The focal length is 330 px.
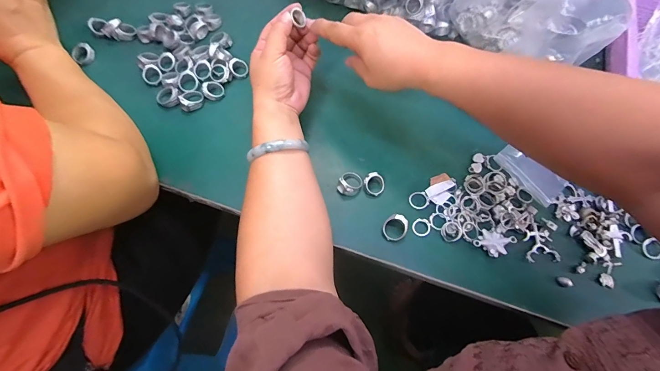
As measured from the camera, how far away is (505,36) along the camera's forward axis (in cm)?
42.3

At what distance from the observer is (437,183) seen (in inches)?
14.90

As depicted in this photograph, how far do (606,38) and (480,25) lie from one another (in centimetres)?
14.5

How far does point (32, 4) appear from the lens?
36.2 centimetres

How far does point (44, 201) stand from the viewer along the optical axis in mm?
231

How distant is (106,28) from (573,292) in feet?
2.18

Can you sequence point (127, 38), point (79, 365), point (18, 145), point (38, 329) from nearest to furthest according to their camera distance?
point (18, 145) < point (38, 329) < point (79, 365) < point (127, 38)

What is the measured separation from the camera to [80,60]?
0.44 m

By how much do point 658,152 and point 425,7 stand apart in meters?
0.35

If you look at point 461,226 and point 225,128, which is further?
point 225,128

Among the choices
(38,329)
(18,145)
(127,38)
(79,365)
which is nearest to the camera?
(18,145)

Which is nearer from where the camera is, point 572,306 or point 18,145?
point 18,145

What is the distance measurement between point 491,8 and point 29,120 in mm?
514

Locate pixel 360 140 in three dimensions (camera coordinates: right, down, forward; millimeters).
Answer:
(38, -57, 412)

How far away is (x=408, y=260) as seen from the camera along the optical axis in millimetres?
355

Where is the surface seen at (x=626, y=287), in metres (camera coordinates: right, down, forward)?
(0.315, 0.108, 0.346)

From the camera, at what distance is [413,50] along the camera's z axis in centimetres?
30.9

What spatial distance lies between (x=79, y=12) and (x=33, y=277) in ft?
1.26

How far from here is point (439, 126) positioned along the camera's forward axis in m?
0.42

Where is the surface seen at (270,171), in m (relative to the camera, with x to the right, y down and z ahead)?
(-0.058, -0.014, 0.319)

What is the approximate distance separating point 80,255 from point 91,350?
0.12 m

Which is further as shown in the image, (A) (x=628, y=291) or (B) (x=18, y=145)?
(A) (x=628, y=291)

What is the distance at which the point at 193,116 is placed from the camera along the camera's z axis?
0.42m
